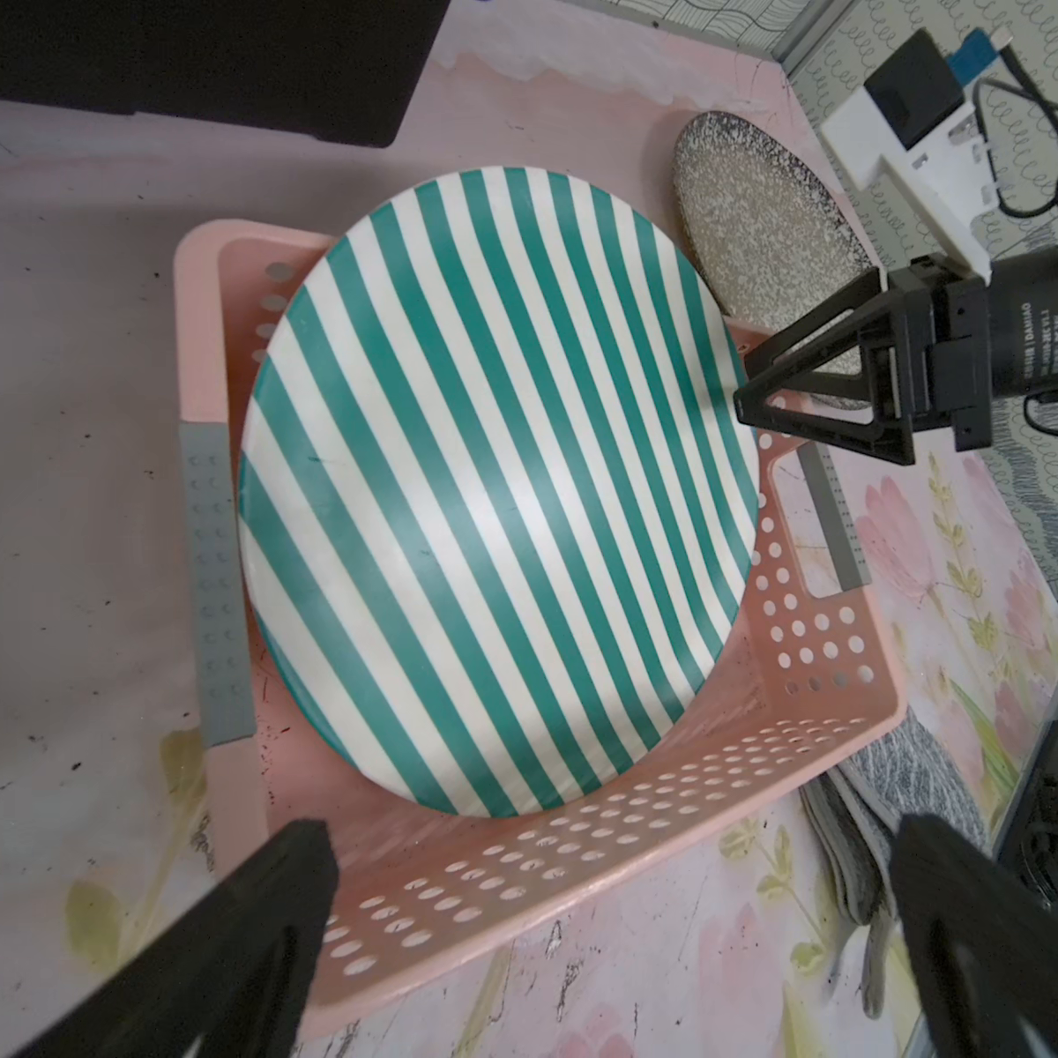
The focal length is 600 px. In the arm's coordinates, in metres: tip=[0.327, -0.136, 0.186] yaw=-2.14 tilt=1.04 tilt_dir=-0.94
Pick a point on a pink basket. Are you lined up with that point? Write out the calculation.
Pink basket: pixel (450, 883)
Where the gripper would land if it went straight down: (381, 842)
Gap right in the picture: about 0.017 m
Gap up in the picture: about -0.012 m
Picture right, in the arm's axes = (cos(yaw), sin(yaw)) = (cos(-2.14), sin(-2.14)) = (-0.539, -0.842)
Picture up, in the arm's axes = (-sin(yaw), cos(yaw)) = (0.842, -0.539)
Move = gap right * picture right + gap up * picture up = 0.017 * (-0.539, -0.842) + (-0.012) * (0.842, -0.539) = (-0.019, -0.008) m
New position = tip + move = (0.327, -0.136) + (-0.019, -0.008) = (0.308, -0.144) m
Distance to move = sqrt((-0.019)^2 + (-0.008)^2) = 0.021 m
Lined up (within 0.02 m)? 0.021 >= 0.02, so no
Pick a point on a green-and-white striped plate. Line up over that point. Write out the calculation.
Green-and-white striped plate: pixel (497, 490)
Where the gripper would land if it went straight down: (381, 842)
Gap right in the picture: about 0.014 m
Gap up in the picture: about 0.118 m
Picture right, in the arm's axes = (cos(yaw), sin(yaw)) = (cos(-2.14), sin(-2.14)) = (-0.539, -0.842)
Picture up, in the arm's axes = (-sin(yaw), cos(yaw)) = (0.842, -0.539)
Move = gap right * picture right + gap up * picture up = 0.014 * (-0.539, -0.842) + 0.118 * (0.842, -0.539) = (0.092, -0.075) m
New position = tip + move = (0.327, -0.136) + (0.092, -0.075) = (0.419, -0.211) m
Distance to move = sqrt(0.092^2 + (-0.075)^2) = 0.119 m
Lined up before the move (within 0.02 m)? 0.119 >= 0.02, so no
